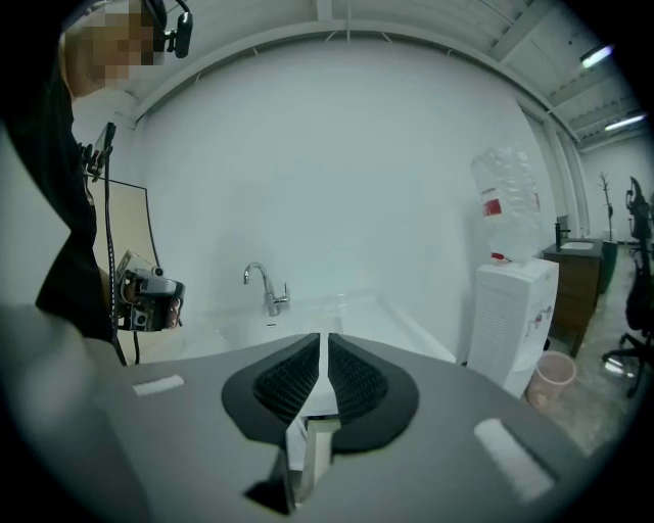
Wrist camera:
- shallower of the surface at (342, 300) and the surface at (337, 323): The surface at (337, 323).
- the surface at (364, 242) ↔ the surface at (337, 323) distance: 38.0 centimetres.
- the surface at (464, 224) range from camera: 66.8 centimetres.
- Euclidean distance the surface at (342, 300) to the surface at (247, 154): 92.0 centimetres.
- point-to-point distance the surface at (464, 224)–the surface at (216, 220): 136.7 centimetres.
- depth of the surface at (216, 220): 73.6 centimetres.
- depth at the surface at (247, 154): 70.2 centimetres.
- viewer distance to the surface at (202, 297): 77.0 centimetres.
